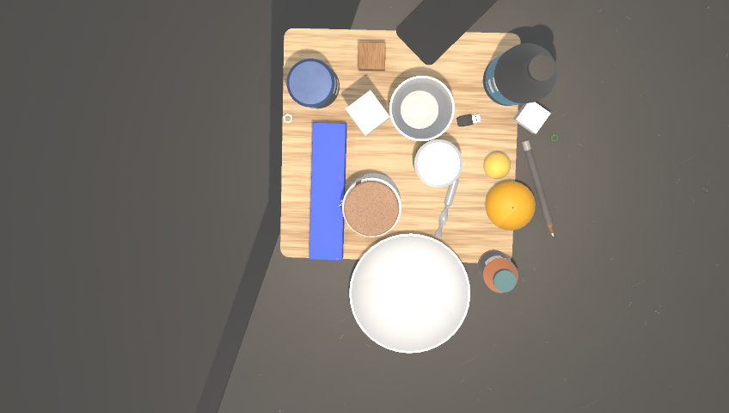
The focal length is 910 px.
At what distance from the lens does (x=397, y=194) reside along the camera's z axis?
4.089 feet

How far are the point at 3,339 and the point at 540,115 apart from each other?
1410mm

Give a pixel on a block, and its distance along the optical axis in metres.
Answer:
(531, 116), 1.320 metres

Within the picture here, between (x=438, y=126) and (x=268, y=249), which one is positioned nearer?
(x=438, y=126)

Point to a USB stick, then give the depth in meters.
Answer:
(468,120), 1.349 meters

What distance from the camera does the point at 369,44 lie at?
4.312 feet

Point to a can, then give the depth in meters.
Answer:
(313, 83), 1.239 meters

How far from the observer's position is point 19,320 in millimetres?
2100

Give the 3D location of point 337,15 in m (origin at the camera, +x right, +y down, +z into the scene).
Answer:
(-0.060, -0.421, 2.017)

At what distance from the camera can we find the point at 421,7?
4.389ft

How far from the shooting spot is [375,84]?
1358 mm

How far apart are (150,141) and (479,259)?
0.97 meters

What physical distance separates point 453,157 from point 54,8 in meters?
1.19

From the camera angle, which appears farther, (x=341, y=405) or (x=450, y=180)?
(x=341, y=405)

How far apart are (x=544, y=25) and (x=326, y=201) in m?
0.41

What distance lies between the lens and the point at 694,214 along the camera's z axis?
1362 millimetres

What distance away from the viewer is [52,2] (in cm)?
203.3

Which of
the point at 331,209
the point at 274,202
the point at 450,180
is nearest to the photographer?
the point at 450,180

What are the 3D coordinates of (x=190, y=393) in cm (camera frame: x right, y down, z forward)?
(-40.1, 43.1, 210.4)

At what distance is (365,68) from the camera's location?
131.8cm
